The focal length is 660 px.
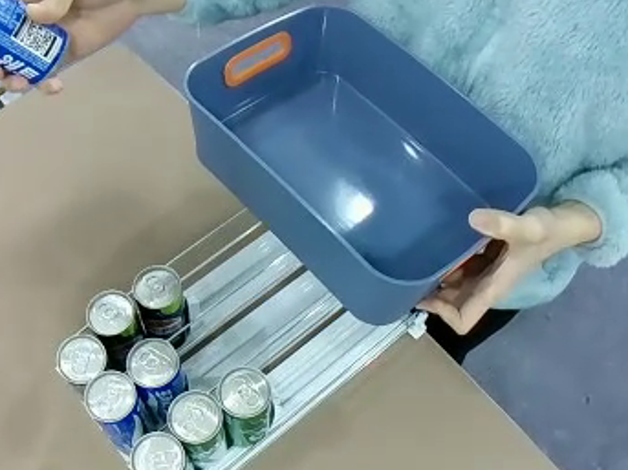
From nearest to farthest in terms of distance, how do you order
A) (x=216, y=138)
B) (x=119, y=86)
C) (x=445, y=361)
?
1. (x=216, y=138)
2. (x=445, y=361)
3. (x=119, y=86)

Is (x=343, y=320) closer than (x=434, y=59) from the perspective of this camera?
No

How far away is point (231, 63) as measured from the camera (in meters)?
0.596

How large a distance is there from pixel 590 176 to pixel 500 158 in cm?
9.4

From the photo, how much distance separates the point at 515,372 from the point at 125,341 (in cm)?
136.7

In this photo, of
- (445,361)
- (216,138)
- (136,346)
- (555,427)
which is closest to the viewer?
(216,138)

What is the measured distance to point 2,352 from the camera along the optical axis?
2.456ft

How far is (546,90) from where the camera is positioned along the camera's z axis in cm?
58.2

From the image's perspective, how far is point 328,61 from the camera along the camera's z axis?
26.82 inches

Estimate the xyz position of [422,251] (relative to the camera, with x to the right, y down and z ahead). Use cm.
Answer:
(9.8, 1.4, 59.5)

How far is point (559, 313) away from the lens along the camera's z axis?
1.863 metres

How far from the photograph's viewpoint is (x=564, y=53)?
551 mm

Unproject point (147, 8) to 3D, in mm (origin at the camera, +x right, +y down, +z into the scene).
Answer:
(-151, -213, 574)

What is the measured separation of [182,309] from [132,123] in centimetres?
37.7

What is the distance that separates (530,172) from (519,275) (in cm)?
9.7

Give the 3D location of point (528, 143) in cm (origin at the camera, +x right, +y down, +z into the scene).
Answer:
(20.8, -9.3, 61.8)

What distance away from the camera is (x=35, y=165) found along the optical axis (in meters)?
0.896

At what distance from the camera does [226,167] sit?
0.584 metres

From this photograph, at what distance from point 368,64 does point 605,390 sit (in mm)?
1489

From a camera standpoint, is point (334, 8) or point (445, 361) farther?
point (445, 361)

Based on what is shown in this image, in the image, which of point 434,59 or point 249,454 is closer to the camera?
point 434,59

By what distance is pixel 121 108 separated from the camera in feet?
3.143

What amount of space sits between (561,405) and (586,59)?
55.61 inches
